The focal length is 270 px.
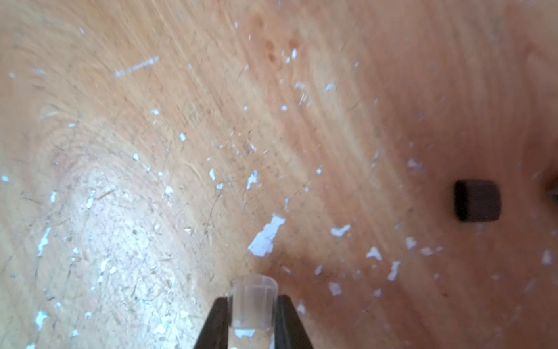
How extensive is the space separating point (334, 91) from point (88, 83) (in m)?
0.115

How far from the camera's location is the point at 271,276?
0.123 metres

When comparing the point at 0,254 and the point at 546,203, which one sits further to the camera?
the point at 546,203

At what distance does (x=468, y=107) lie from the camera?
13.3 cm

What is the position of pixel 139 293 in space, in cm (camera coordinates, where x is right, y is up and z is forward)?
(-6.3, -5.0, 11.7)

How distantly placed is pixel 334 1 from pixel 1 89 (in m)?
0.161

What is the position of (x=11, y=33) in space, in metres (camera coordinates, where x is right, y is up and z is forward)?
(-0.126, 0.062, 0.110)

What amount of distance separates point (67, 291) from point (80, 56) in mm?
101

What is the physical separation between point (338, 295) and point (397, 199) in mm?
49

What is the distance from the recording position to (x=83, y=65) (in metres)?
0.114

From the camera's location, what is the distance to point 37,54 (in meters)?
0.112

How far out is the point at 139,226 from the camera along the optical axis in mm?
117

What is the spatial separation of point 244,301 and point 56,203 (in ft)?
0.310

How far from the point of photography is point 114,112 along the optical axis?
0.379ft

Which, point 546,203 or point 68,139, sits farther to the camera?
point 546,203

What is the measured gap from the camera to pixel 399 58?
12.9cm

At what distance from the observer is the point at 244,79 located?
12.2 cm

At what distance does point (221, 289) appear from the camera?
0.398ft

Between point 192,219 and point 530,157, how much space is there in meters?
0.159

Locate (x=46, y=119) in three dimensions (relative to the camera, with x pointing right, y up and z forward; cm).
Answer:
(-10.8, 2.4, 11.2)
